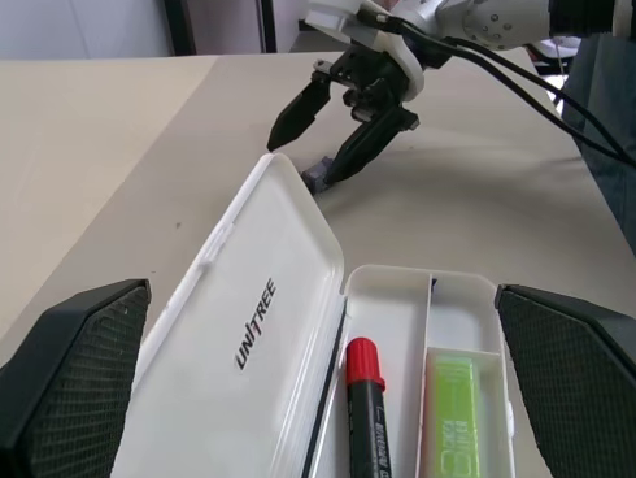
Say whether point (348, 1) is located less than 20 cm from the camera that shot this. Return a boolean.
false
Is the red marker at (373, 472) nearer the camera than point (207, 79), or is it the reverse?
the red marker at (373, 472)
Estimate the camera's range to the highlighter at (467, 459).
about 22.2 cm
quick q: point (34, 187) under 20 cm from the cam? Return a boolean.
false
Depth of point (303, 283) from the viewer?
about 27.3 cm
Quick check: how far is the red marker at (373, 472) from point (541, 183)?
about 29.1 cm
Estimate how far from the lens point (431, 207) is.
about 39.4 cm
